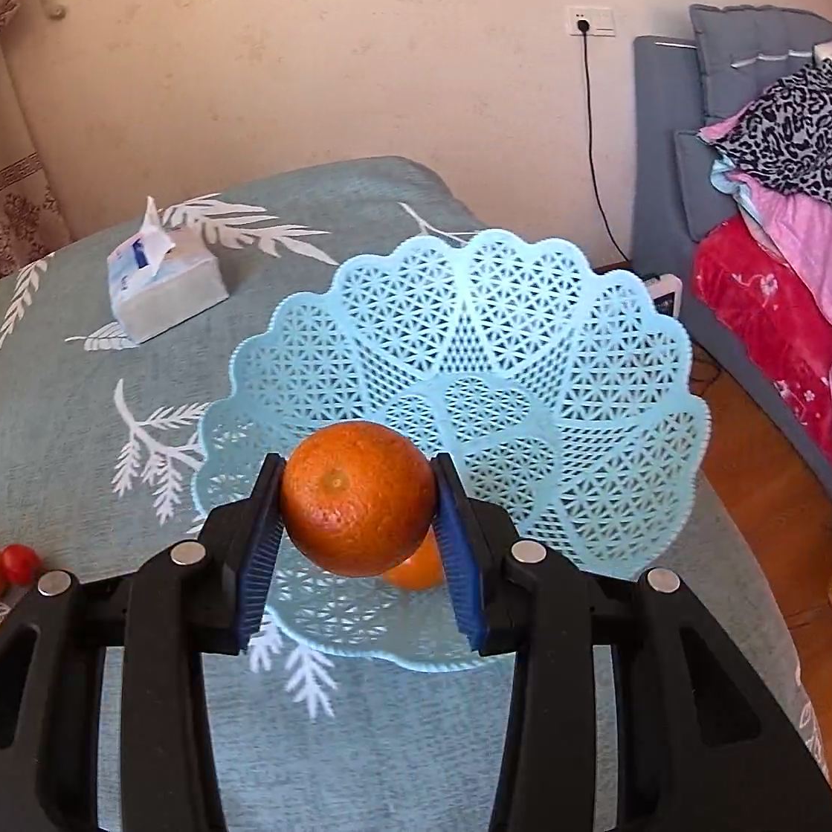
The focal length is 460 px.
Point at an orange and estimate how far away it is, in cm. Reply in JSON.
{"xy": [357, 488], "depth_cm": 9.8}
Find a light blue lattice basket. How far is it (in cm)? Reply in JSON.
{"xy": [534, 366], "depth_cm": 22.7}
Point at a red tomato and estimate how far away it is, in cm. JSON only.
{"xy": [22, 565], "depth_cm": 18.6}
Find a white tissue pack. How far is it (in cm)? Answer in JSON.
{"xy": [163, 276], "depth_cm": 33.5}
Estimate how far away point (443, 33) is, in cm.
92.7
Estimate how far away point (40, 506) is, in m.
0.240
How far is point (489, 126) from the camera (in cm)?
108.7
